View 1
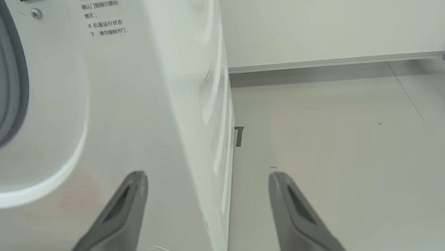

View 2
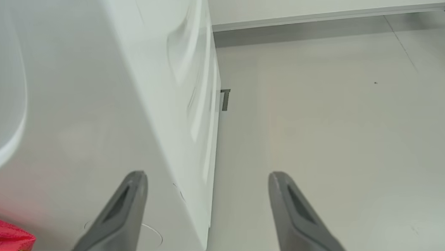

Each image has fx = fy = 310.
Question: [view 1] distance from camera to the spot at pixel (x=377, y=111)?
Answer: It's 79 centimeters away.

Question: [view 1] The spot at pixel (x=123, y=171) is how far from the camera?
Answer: Somewhere near 31 centimeters.

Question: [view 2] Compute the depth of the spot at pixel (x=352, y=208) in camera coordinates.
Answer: 49 centimeters, roughly.

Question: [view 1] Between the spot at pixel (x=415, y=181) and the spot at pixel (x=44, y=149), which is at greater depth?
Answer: I think the spot at pixel (x=415, y=181).

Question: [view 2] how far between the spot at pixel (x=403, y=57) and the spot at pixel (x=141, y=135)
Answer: About 72 centimeters.

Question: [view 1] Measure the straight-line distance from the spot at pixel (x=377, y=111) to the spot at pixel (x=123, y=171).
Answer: approx 68 centimeters

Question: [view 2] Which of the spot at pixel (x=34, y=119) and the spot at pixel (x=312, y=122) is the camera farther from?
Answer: the spot at pixel (x=312, y=122)

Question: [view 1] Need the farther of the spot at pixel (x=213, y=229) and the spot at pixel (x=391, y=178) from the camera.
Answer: The spot at pixel (x=391, y=178) lies farther out.

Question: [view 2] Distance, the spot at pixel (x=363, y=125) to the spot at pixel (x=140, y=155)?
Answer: My estimate is 48 centimeters.

